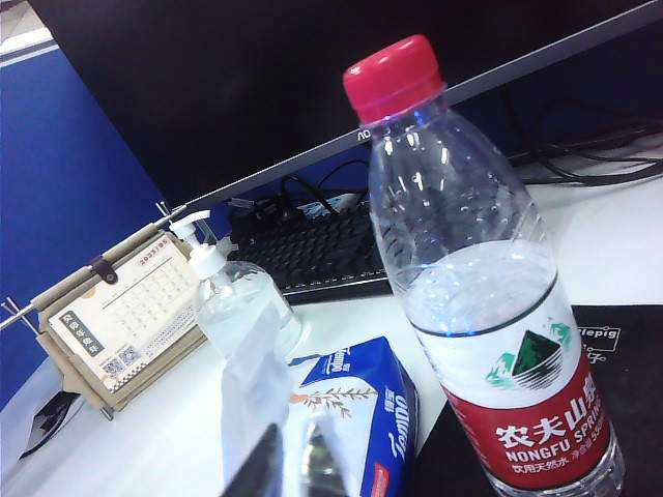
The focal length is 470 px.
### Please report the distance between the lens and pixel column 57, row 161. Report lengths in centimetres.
Approximately 75.8 cm.

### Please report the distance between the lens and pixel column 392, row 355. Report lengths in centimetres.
Approximately 31.5 cm.

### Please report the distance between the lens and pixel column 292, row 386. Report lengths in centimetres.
Approximately 30.2 cm.

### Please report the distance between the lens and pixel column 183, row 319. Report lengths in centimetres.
Approximately 58.2 cm.

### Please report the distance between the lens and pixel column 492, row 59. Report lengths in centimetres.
Approximately 40.5 cm.

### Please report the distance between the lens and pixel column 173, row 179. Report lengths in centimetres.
Approximately 62.1 cm.

